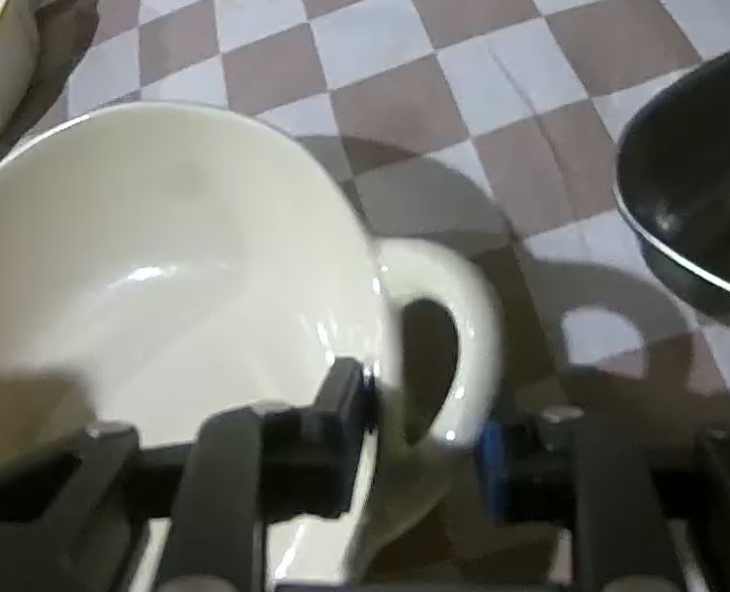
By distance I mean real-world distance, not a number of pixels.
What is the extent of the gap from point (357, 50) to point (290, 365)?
0.146 meters

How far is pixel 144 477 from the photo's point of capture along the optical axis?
0.311 feet

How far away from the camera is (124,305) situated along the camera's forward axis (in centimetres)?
23.7

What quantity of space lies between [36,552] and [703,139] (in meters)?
0.180

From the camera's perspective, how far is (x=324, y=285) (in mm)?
198

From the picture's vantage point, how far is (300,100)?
0.290m

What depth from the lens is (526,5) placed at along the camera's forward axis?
27.1cm

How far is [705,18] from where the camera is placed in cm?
24.0

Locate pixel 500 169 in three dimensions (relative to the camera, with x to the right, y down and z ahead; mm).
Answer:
(45, -42, 244)

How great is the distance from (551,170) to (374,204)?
6.1cm

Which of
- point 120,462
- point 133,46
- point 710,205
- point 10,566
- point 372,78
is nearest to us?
point 10,566

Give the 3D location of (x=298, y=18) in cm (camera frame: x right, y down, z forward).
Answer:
(-3.0, -12.0, 31.3)

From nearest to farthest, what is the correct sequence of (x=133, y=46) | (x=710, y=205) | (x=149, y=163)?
(x=710, y=205)
(x=149, y=163)
(x=133, y=46)

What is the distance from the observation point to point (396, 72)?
0.917ft

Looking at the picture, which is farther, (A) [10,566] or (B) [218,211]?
(B) [218,211]

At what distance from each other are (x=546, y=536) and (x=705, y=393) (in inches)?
2.18

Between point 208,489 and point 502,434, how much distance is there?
0.045 m

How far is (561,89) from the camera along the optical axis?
9.81 inches

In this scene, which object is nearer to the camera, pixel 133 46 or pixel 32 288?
pixel 32 288

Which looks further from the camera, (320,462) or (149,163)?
(149,163)

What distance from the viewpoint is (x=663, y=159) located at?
7.07 inches

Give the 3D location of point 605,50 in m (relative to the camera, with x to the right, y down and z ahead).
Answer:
(0.085, -0.087, 0.249)

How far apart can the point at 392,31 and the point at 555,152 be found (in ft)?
0.306
